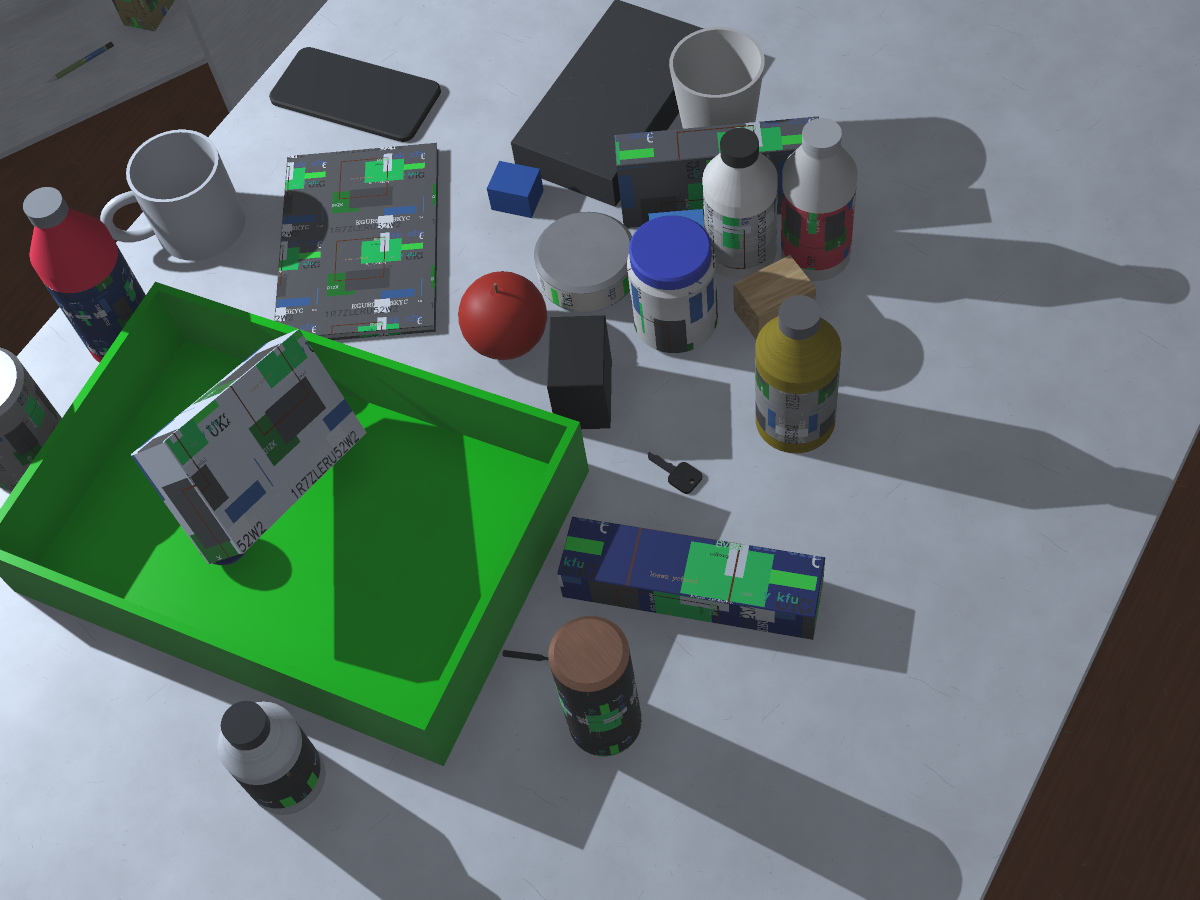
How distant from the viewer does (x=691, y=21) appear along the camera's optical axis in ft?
4.814

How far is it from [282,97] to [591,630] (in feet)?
2.251

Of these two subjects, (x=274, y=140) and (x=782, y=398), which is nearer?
(x=782, y=398)

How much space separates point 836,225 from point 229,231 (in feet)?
1.730

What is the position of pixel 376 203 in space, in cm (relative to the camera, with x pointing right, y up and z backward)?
(-19.7, 21.7, -137.8)

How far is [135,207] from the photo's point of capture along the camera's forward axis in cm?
233.7

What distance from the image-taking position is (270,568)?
1.212m

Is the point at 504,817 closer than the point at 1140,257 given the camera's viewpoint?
Yes

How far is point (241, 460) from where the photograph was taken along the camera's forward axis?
1133 millimetres

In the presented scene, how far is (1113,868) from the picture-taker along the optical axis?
1.730m

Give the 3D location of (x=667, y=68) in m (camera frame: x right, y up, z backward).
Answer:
(0.060, 0.340, -1.391)

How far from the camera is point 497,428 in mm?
1221

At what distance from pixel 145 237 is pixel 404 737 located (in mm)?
540

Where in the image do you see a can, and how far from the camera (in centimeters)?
(596, 685), 100.2 centimeters

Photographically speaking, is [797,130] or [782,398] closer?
[782,398]

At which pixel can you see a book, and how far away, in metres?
(360,242), 1.357 metres

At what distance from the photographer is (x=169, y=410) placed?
1294 millimetres

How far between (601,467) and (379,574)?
19.2 centimetres

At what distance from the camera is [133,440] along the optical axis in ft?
4.207
